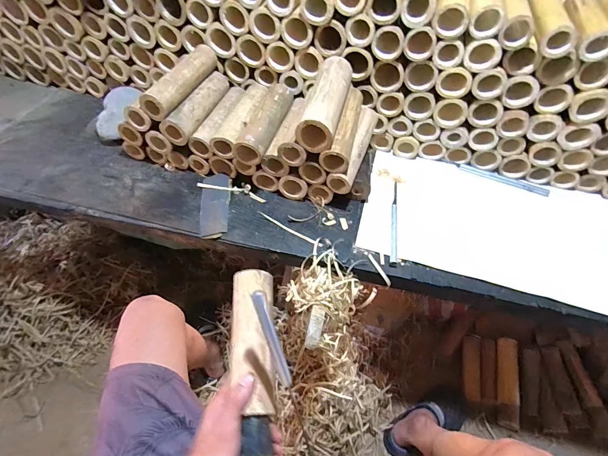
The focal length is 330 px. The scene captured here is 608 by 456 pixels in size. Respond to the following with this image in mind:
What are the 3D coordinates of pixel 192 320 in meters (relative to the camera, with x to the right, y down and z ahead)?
(-0.367, 0.304, 1.076)

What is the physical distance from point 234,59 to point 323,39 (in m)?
0.178

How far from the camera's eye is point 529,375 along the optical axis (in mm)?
972

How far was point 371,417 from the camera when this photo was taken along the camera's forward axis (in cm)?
84.3

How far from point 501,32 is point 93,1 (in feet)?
2.338

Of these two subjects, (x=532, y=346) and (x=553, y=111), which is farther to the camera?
(x=532, y=346)

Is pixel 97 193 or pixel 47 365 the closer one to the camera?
pixel 97 193

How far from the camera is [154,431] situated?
437 mm

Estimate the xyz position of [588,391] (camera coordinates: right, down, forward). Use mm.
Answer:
(805, 462, 925)

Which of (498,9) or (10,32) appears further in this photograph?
(10,32)

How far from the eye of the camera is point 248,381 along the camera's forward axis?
37.2 centimetres

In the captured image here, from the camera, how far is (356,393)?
76.6 centimetres

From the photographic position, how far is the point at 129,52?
26.86 inches

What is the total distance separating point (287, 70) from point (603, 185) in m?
0.662

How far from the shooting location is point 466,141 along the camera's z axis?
640 millimetres

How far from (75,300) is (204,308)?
357 millimetres

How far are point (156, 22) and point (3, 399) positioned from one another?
3.460 feet

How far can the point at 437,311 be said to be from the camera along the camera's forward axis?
1.045 meters

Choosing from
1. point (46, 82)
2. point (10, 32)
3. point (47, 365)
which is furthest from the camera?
point (47, 365)

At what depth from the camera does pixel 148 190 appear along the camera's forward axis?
60.9cm

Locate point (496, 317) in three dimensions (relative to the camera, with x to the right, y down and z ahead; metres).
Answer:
(0.625, 0.289, 1.058)

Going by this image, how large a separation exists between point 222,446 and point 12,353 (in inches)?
37.04

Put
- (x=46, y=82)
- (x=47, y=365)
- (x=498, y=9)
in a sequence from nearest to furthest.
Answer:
(x=498, y=9) < (x=46, y=82) < (x=47, y=365)
